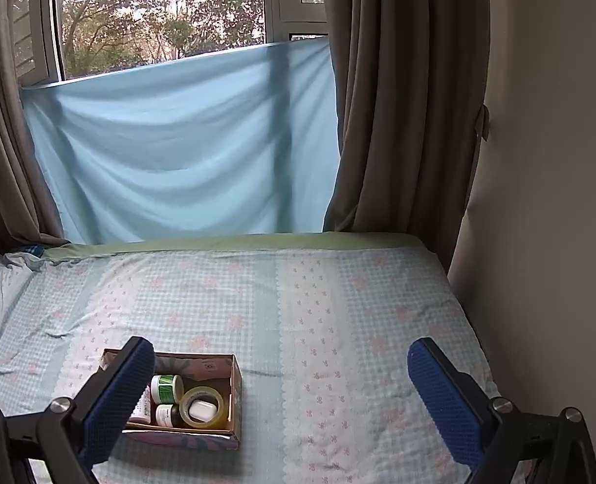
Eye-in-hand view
Relative to the camera, point x=358, y=337 sits at a depth of 69.0 cm.
Point x=349, y=476 lies at roughly 43.0 cm from the camera.
Between point x=40, y=308 and point x=307, y=188, the nearer to the camera turns out to be point x=40, y=308.
Comparing how far point x=285, y=149 and point x=411, y=148 are from the camera, the nearer is point x=411, y=148.
The distance from the camera to point x=258, y=241 is 97.4 cm.
As the crow flies, point x=40, y=308 to point x=285, y=149 is 104.3 cm.
